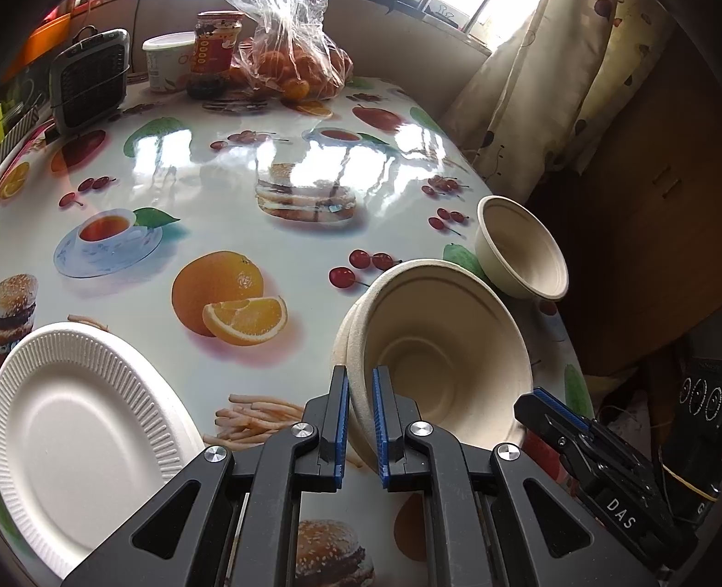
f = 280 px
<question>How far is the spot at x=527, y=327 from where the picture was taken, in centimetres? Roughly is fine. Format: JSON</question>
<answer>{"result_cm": 26}</answer>
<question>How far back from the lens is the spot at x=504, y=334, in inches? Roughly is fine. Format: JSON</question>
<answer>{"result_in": 7}</answer>
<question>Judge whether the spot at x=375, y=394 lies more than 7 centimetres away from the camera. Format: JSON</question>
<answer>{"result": true}</answer>
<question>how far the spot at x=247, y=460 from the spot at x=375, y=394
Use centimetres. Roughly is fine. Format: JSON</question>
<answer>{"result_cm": 5}</answer>
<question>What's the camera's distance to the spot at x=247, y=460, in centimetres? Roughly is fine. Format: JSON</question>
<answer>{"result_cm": 7}</answer>
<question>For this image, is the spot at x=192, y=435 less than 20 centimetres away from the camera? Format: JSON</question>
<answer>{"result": true}</answer>
